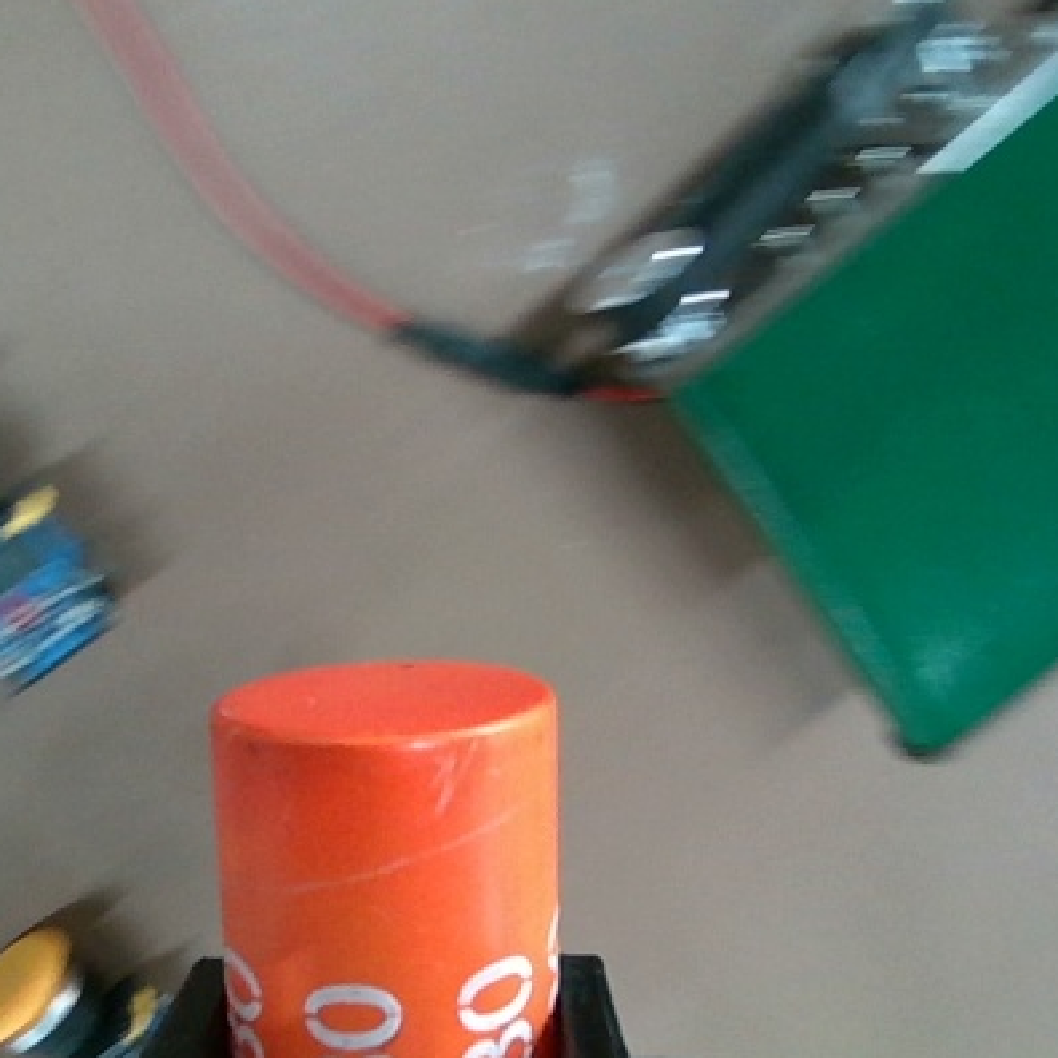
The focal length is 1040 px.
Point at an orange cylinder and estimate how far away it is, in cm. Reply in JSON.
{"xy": [383, 789], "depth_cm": 11.3}
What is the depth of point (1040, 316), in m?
0.260
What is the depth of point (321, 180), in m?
0.275
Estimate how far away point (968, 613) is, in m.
0.292
